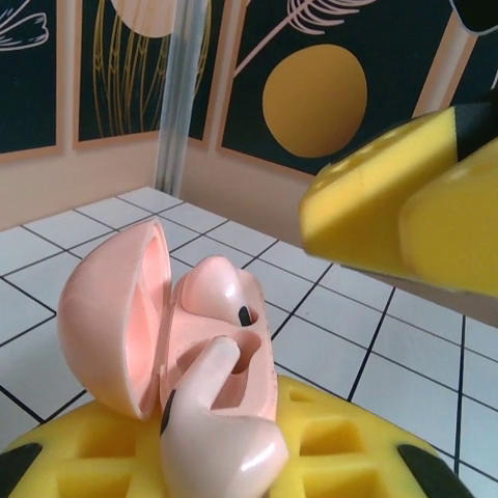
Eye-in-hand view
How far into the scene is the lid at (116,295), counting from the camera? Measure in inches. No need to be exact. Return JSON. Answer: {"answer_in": 3}
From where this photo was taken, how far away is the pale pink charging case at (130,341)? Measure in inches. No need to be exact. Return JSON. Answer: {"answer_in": 3}
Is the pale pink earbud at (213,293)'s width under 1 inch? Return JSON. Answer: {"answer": true}
